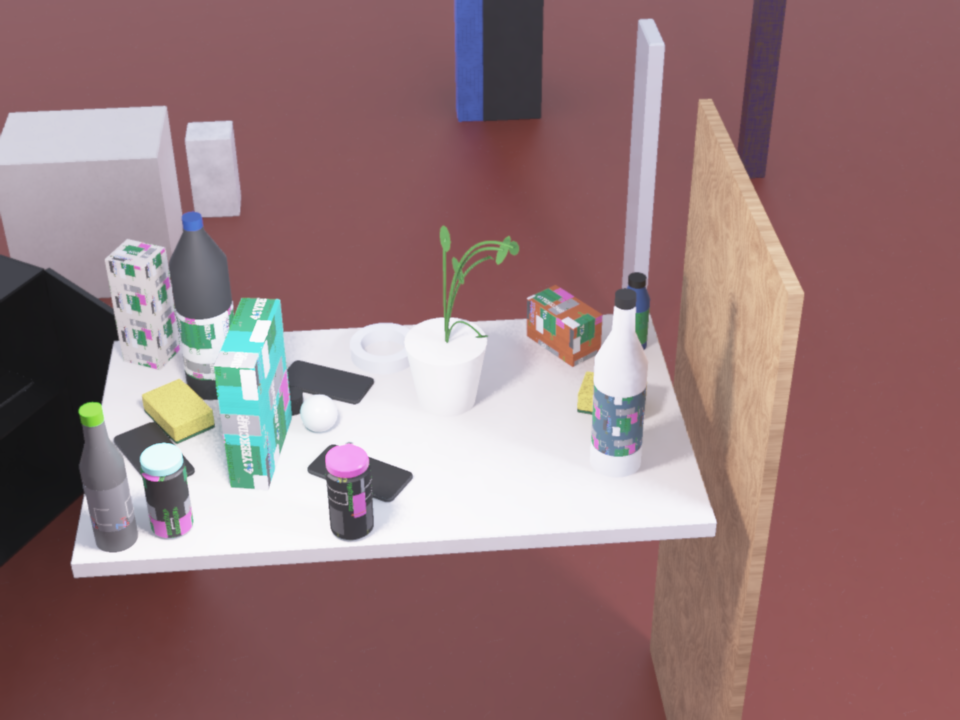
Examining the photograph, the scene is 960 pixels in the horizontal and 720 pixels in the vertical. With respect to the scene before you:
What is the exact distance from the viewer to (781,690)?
297.3cm

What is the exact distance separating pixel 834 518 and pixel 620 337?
149.6cm

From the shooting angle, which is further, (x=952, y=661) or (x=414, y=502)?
(x=952, y=661)

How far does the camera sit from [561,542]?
2117 mm

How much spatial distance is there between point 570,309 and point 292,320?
174.8 centimetres

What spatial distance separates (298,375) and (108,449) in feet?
1.52

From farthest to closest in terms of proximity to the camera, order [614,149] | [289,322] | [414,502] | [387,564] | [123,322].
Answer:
[614,149]
[289,322]
[387,564]
[123,322]
[414,502]

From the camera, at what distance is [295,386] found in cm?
236.9

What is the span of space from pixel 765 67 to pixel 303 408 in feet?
8.59

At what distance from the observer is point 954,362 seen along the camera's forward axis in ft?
12.68

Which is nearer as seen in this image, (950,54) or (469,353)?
(469,353)

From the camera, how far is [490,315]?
4.05 metres

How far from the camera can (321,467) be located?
220.8cm

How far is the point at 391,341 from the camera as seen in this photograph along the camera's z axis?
97.73 inches

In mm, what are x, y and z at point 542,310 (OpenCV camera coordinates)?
(102, -81, 2425)

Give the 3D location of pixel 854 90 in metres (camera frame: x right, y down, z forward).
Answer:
(1.301, -0.936, 5.154)

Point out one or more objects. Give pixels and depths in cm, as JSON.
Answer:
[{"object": "bottle", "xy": [200, 303], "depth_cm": 224.6}, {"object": "box", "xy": [564, 325], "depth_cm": 239.1}]

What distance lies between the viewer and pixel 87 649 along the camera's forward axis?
3073mm
